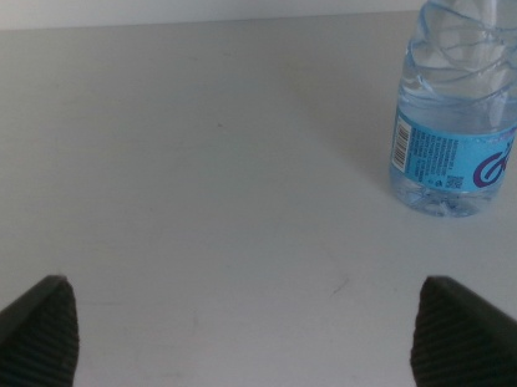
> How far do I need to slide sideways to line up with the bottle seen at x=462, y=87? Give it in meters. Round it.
Something like 0.12 meters to the right.
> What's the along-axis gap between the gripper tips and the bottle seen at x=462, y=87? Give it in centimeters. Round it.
18 centimeters in the pointing direction.
